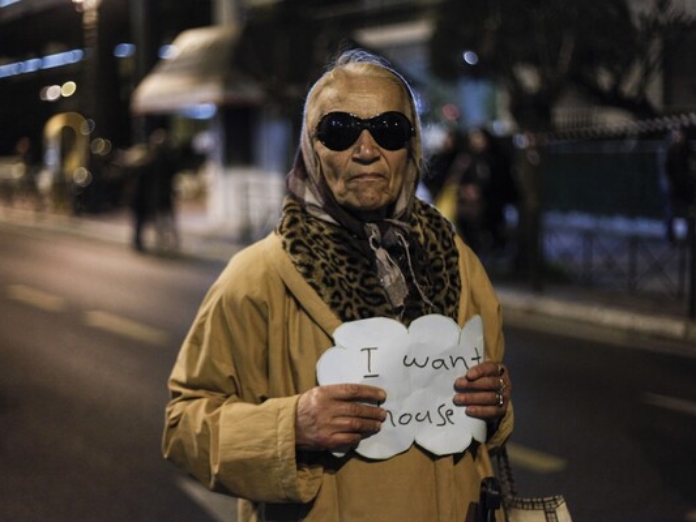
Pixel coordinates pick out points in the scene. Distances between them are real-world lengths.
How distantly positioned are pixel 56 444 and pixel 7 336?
3.99 m

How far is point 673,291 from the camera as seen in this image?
1173 cm

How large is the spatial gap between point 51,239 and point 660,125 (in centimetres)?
1415

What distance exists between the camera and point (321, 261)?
202cm

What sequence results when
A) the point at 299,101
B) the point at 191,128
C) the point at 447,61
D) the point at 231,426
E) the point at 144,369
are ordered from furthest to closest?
the point at 191,128 > the point at 447,61 > the point at 144,369 > the point at 299,101 > the point at 231,426

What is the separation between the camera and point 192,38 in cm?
2454

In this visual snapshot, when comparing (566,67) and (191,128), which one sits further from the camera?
(191,128)

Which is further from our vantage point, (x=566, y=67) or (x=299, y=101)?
(x=566, y=67)

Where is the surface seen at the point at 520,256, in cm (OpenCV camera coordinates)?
(231, -6, 1362)

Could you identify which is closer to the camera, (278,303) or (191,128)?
(278,303)

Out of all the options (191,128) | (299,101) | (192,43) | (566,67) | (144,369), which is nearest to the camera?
(299,101)

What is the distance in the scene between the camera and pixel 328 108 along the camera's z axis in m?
2.09

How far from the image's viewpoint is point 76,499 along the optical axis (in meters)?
5.29

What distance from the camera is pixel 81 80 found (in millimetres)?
27656

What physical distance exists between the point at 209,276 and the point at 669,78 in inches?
294

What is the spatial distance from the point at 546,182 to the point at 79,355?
13.2m

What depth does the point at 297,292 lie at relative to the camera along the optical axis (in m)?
1.99

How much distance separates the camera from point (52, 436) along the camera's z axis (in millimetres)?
6458

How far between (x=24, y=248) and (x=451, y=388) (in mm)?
18315

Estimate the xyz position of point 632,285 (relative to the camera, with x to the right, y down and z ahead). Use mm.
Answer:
(3341, 284, 11897)

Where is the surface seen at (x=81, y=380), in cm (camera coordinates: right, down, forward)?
(-207, 93, 796)

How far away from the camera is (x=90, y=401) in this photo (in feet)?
24.0

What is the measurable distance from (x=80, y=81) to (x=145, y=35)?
11.5 ft
